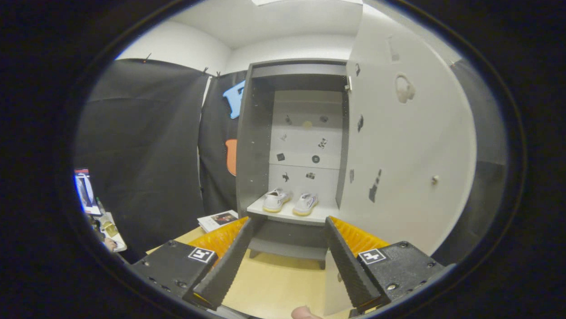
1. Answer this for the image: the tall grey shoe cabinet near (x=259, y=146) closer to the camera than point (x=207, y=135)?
Yes.
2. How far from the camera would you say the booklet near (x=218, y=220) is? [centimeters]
The camera is 72.1cm from the booklet near (x=218, y=220).
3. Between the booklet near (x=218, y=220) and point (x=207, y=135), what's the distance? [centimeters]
About 72.5cm, straight-line.
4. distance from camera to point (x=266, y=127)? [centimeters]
It's 65.9cm away.
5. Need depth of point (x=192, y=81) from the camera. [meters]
About 0.909m from the camera.
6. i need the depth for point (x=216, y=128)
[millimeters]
I'd say 1054mm.
